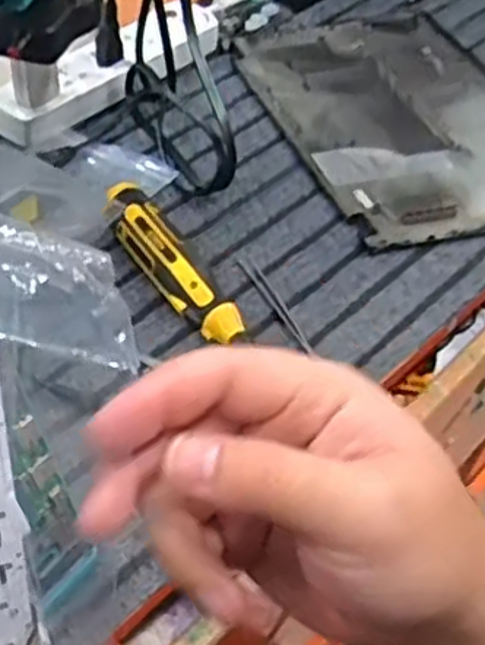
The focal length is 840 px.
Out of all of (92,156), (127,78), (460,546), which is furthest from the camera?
(127,78)

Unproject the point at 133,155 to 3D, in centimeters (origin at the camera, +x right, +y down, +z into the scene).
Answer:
(-9.6, -14.0, 75.2)

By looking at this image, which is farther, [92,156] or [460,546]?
[92,156]

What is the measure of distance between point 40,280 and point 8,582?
387mm

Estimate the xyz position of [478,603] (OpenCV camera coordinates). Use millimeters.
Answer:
(77, 92, 276)

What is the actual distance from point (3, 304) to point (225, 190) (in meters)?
0.249

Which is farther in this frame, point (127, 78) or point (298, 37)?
point (298, 37)

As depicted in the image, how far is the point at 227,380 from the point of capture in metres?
0.263

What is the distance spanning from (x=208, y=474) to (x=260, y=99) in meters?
0.649

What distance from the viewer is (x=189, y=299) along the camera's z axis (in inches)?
23.61

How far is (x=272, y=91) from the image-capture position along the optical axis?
0.861 meters

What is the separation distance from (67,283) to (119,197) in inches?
3.56

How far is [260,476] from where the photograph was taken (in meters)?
0.248

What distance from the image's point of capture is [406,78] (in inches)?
35.64

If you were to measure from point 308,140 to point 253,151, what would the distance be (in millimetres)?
50

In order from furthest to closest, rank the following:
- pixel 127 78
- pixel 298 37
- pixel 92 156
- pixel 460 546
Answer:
1. pixel 298 37
2. pixel 127 78
3. pixel 92 156
4. pixel 460 546

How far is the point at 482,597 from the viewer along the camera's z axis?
0.275 m

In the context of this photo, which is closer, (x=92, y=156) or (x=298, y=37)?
(x=92, y=156)

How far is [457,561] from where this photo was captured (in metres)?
0.259

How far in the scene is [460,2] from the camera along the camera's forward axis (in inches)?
40.42

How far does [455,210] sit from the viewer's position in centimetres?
72.4

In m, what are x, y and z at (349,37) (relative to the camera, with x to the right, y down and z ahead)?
(0.103, -0.284, 0.956)

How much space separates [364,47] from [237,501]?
0.774 metres
